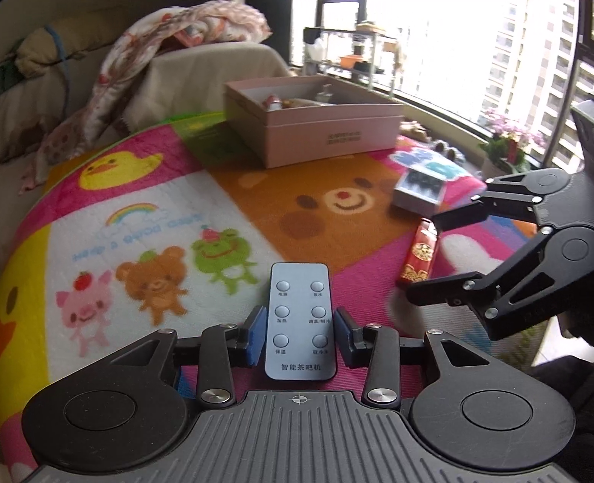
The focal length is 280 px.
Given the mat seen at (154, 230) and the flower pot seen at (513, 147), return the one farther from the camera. flower pot
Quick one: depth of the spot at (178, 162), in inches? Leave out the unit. 13
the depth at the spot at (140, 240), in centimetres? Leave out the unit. 22
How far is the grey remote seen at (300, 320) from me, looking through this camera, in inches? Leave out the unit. 5
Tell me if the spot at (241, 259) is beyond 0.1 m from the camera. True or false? true
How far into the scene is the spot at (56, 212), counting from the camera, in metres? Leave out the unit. 0.24
